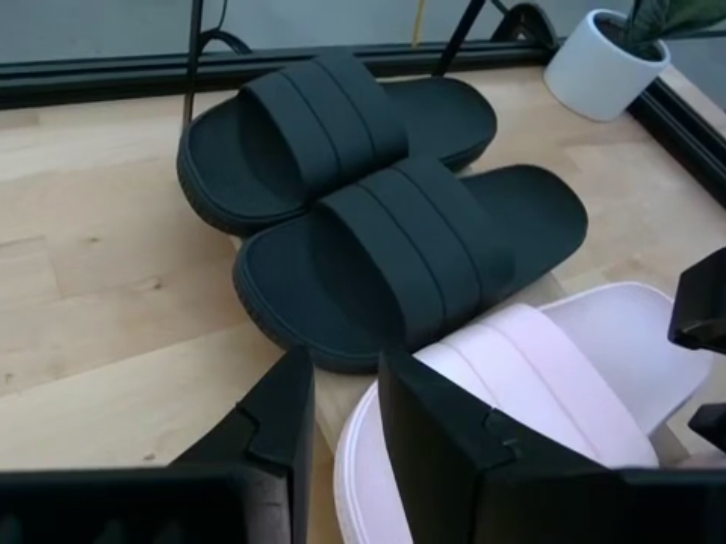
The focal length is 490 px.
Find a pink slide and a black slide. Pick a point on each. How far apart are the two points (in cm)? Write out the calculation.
Pink slide: pixel (572, 363), depth ≈ 21.4 cm
Black slide: pixel (363, 278), depth ≈ 24.5 cm
Gap across the image ≈ 9.6 cm
Depth gap = 24.5 − 21.4 = 3.1 cm
Distance = √(gap across the image² + depth gap²) = √(9.6² + 3.1²) = 10.1 cm
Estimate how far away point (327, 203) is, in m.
0.250
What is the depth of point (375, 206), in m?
0.245
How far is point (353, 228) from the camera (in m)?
0.239
